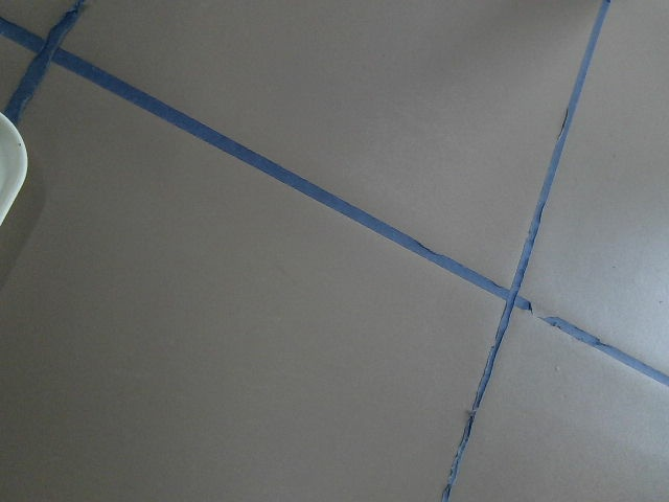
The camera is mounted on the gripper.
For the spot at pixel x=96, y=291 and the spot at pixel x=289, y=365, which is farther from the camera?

the spot at pixel x=289, y=365

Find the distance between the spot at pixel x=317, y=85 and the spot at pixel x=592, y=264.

12.8 inches

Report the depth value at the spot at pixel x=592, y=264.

19.0 inches

